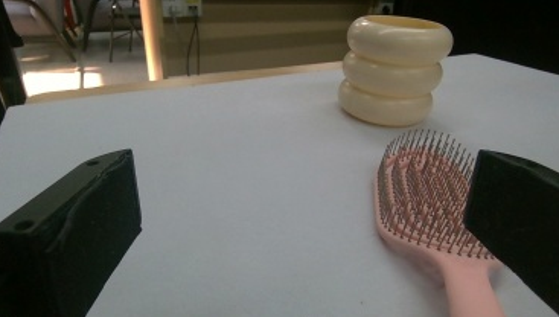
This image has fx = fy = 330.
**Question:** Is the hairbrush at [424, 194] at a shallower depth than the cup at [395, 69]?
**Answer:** yes

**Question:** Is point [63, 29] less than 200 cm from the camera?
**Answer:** no

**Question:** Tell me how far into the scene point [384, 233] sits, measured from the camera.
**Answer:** 20.0 cm

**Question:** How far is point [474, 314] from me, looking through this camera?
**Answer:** 14.0 cm

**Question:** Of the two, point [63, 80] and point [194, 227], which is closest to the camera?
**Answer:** point [194, 227]

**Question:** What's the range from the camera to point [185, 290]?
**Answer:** 16.5 cm

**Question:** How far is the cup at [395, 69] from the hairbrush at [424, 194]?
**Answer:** 14.5 cm

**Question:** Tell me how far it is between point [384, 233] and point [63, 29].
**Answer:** 356.2 cm

